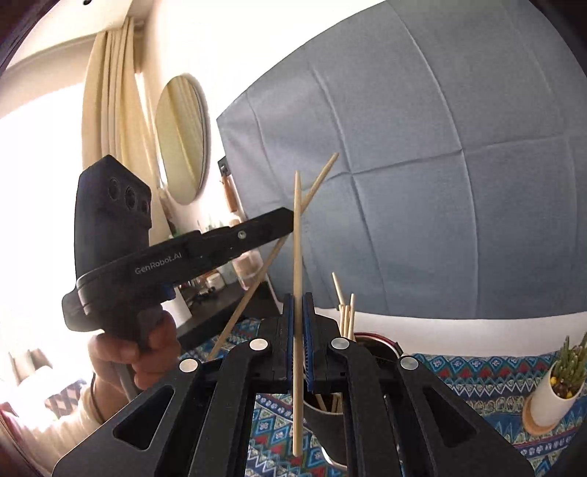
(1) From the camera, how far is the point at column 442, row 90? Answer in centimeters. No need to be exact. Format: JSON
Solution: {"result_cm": 22}
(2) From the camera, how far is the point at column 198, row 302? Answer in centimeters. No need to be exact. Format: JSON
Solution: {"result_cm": 71}
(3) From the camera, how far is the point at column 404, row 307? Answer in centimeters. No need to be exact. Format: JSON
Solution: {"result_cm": 41}
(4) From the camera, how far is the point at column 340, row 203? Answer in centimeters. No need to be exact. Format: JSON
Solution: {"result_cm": 43}
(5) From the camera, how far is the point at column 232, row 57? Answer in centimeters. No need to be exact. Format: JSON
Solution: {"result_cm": 46}
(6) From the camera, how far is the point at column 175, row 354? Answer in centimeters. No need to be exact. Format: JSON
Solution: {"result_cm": 13}
